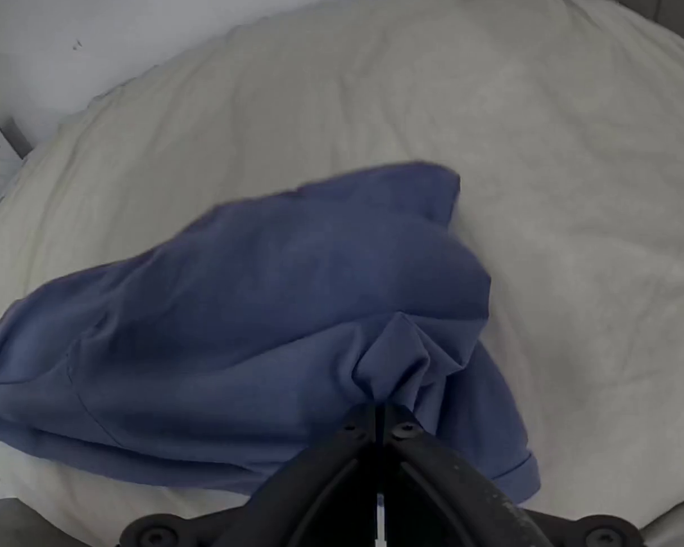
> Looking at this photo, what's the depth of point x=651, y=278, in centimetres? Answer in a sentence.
From where the picture was taken, point x=651, y=278 is about 12 cm away.
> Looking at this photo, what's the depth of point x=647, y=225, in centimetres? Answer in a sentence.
From where the picture was taken, point x=647, y=225 is about 13 cm away.
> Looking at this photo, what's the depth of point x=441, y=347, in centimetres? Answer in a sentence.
From where the picture was taken, point x=441, y=347 is about 12 cm away.
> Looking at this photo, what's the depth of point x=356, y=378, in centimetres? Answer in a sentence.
From where the picture was taken, point x=356, y=378 is about 12 cm away.
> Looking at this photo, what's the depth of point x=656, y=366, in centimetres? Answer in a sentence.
From where the picture was taken, point x=656, y=366 is about 10 cm away.
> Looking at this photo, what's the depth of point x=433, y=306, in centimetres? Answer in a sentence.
From where the picture was taken, point x=433, y=306 is about 14 cm away.
